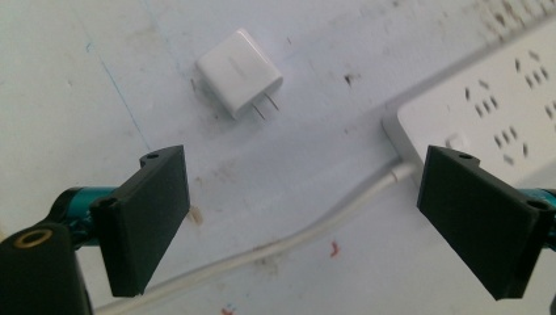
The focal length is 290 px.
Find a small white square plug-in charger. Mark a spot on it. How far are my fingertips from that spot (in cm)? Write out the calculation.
Where the fingertips would meet: pixel (302, 176), depth ≈ 11.4 cm
Small white square plug-in charger: pixel (239, 72), depth ≈ 20.6 cm
Forward = object depth − fingertip depth = 20.6 − 11.4 = 9.2 cm
Right of the fingertips ≈ -3.8 cm
Down from the fingertips ≈ -6.9 cm
Total distance = √(forward² + right² + down²) = √(9.2² + (-3.8)² + (-6.9)²) = 12.1 cm
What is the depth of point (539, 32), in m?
0.202
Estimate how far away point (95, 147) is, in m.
0.228
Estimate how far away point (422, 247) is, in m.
0.220
